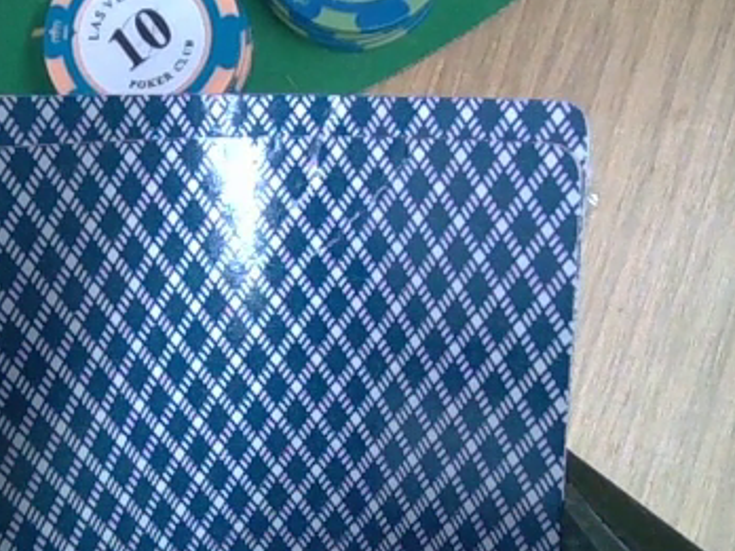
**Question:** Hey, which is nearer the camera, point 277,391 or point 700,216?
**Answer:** point 277,391

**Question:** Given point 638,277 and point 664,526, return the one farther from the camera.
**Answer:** point 638,277

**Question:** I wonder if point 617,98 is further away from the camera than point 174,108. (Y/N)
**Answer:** Y

